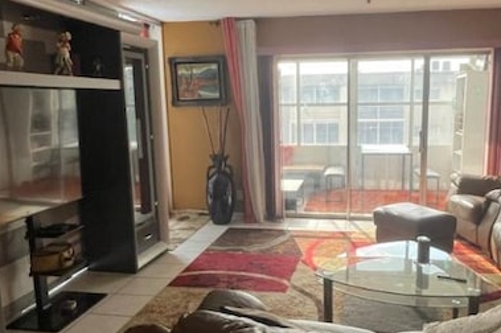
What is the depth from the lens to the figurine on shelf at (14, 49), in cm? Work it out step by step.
Opposite edges: (14, 23), (14, 70)
True size across the view ≈ 28.2 cm
Size in the image = 70 − 23 = 47 px
Focal length ≈ 460 px
Depth = focal length × true size / size in the image = 460 × 28.2 / 47 = 276.0 cm
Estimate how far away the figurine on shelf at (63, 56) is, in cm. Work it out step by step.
Opposite edges: (64, 31), (65, 75)
True size across the view ≈ 31.9 cm
Size in the image = √((65 − 64)² + (75 − 31)²) = 44 px
Depth = focal length × true size / size in the image = 460 × 31.9 / 44 = 333.5 cm
